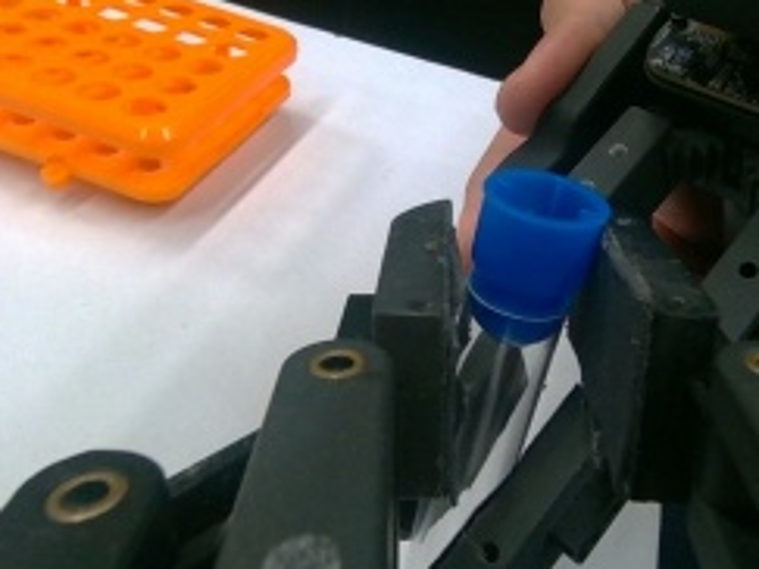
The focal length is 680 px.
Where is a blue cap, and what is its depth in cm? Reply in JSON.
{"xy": [520, 289], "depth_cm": 8.8}
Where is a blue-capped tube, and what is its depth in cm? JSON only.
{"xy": [541, 245], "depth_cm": 8.5}
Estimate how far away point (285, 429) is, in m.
0.061
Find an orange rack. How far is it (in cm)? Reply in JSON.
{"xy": [73, 67], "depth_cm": 29.9}
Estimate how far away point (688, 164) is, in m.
0.138
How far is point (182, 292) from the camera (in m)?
0.277
